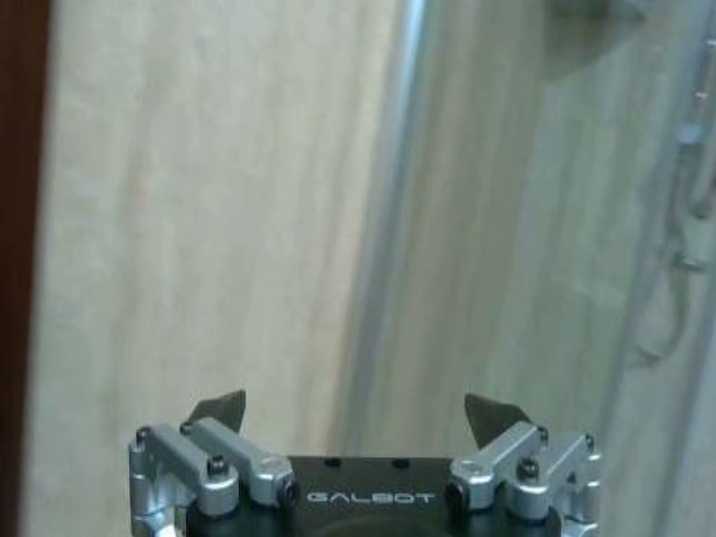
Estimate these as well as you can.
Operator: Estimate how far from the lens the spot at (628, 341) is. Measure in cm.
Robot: That's 63.8 cm.
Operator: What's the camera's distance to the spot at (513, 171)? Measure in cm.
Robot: 70.7 cm, roughly.
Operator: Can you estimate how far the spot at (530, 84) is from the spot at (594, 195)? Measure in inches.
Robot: 6.0 in
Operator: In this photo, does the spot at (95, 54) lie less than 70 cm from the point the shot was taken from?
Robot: Yep.
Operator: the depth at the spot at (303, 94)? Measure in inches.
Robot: It's about 25.3 in away.
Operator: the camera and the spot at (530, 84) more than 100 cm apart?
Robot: Nope.
